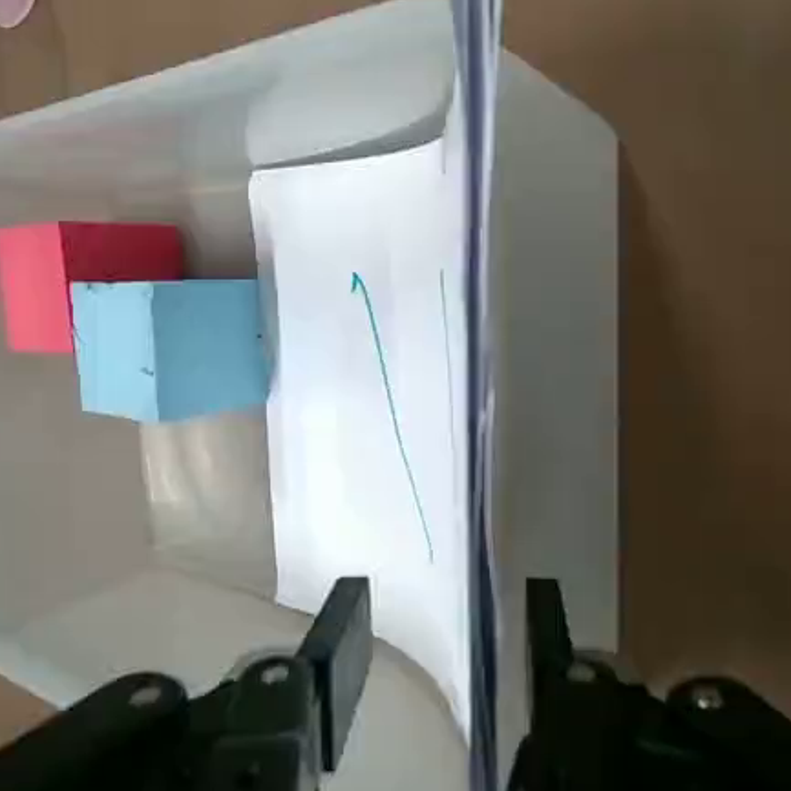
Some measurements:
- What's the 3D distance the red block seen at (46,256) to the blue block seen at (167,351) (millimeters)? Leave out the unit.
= 89
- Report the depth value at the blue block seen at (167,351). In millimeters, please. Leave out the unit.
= 300
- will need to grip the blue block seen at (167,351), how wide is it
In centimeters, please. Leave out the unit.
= 5.9
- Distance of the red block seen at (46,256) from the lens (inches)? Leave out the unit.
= 13.0
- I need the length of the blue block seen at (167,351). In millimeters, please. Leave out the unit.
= 84
